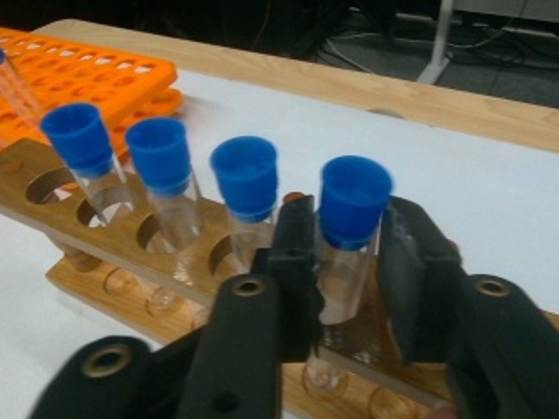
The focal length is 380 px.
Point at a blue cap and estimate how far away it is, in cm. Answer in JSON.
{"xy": [245, 157], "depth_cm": 9.5}
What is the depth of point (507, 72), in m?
1.57
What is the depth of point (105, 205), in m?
0.13
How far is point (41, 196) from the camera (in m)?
0.16
